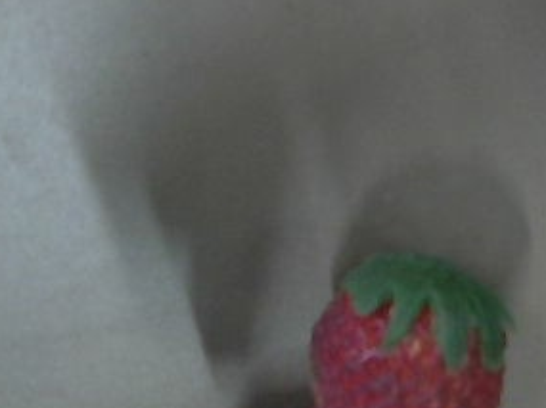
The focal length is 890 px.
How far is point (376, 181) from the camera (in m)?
0.147
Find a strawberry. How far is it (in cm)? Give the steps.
Pixel: (407, 345)
Edges: (315, 378), (502, 378)
Size in pixels = 502 − 315 = 187 px
Physical size ≈ 2.9 cm
Depth = focal length × physical size ÷ size in pixels = 890 × 2.9 ÷ 187 = 13.8 cm
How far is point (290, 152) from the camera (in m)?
0.143
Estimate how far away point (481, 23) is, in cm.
13.7
